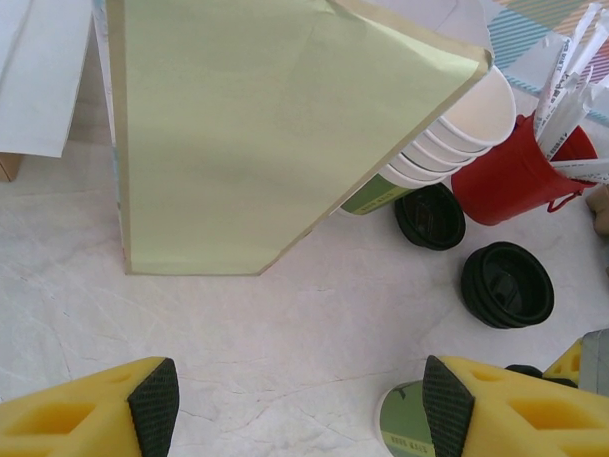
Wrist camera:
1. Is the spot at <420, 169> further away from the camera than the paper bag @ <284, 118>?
yes
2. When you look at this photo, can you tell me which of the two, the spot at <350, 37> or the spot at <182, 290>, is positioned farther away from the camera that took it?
the spot at <182, 290>
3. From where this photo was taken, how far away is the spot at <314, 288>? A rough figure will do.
around 0.36m
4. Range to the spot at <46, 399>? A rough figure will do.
around 0.07m
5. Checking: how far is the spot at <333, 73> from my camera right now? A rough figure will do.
around 0.12m
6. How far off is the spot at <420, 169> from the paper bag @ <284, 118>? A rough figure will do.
around 0.18m
